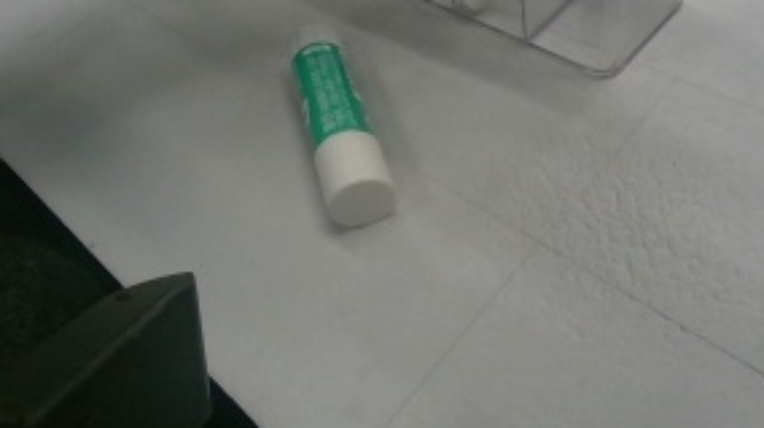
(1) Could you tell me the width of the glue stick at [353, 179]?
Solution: 0.8 in
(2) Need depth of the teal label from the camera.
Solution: 8.9 in
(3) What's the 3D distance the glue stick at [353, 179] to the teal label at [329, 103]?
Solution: 1.6 in
